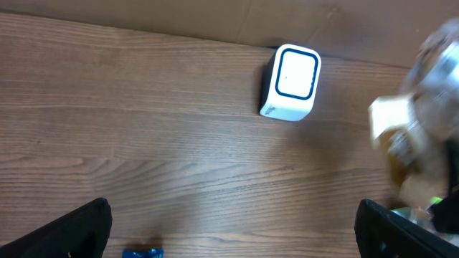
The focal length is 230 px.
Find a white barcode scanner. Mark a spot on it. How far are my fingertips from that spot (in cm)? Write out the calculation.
Where the fingertips would meet: pixel (228, 211), depth ≈ 9.5 cm
White barcode scanner: pixel (290, 77), depth ≈ 41.6 cm
Ahead = object depth - fingertip depth = 41.6 - 9.5 = 32.1 cm
Right of the fingertips ≈ 10.9 cm
Down from the fingertips ≈ -12.6 cm
Total distance = √(ahead² + right² + down²) = √(32.1² + 10.9² + (-12.6)²) = 36.2 cm
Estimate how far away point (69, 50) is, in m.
0.420
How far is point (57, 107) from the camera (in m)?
0.393
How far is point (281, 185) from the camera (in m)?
0.443
